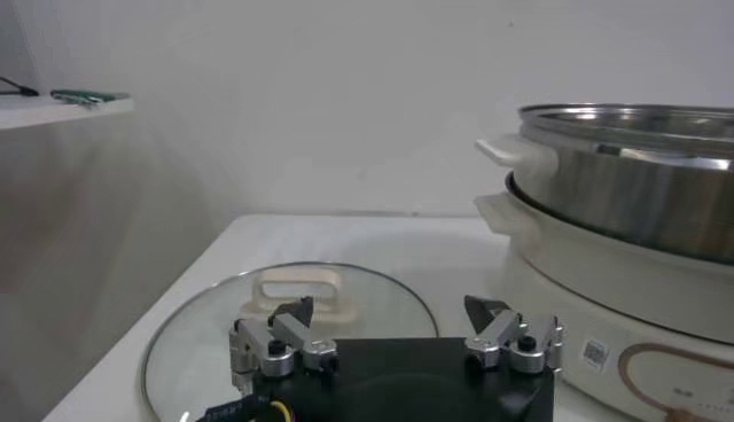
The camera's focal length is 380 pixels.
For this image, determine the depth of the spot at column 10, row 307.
Depth: 808 millimeters.
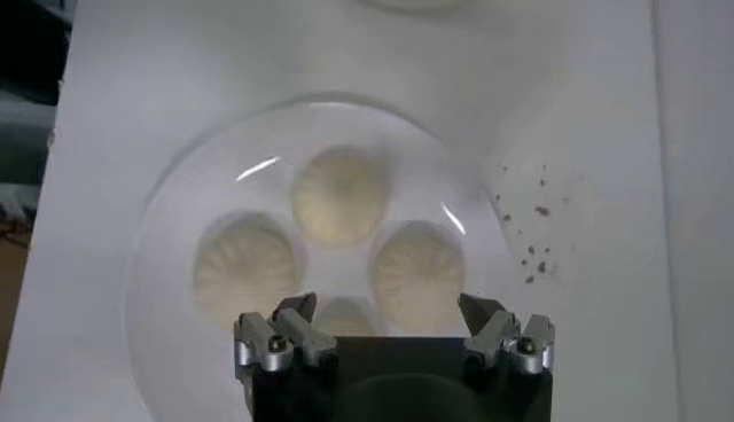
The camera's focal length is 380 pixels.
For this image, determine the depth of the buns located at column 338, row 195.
Depth: 336 millimeters.
